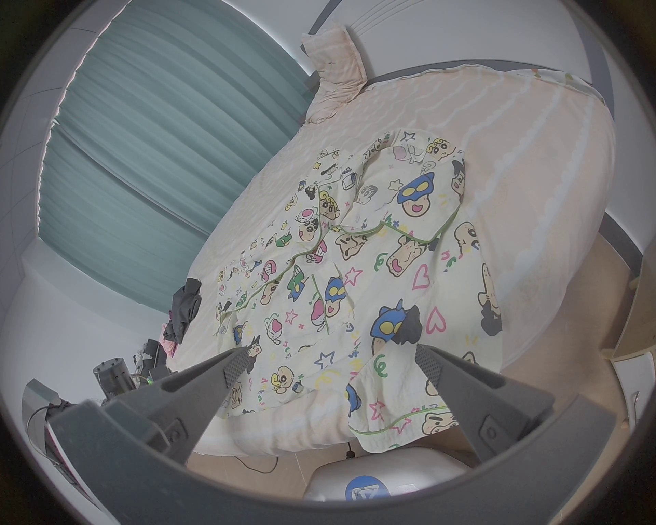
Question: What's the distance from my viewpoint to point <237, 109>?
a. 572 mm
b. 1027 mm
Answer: b

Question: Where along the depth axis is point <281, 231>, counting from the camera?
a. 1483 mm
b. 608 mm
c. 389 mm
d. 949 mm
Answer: c

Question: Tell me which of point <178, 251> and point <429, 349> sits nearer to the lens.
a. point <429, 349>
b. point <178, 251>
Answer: a

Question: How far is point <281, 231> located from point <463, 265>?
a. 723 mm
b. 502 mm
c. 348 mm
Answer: c

